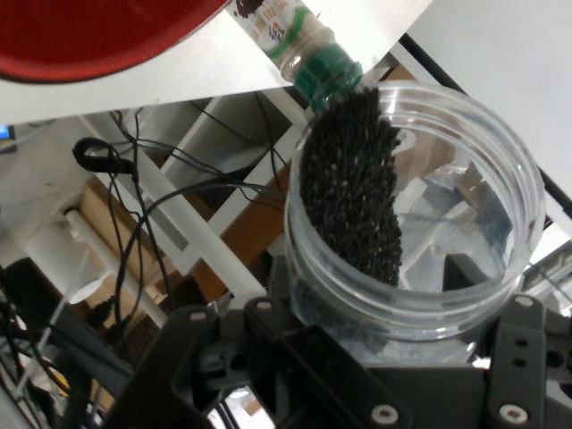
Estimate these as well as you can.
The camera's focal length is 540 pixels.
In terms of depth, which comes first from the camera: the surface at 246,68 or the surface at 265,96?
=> the surface at 246,68
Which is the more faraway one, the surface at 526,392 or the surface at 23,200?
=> the surface at 23,200
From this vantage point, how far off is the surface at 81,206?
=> 1.75 m
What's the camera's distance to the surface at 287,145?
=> 1.26 m
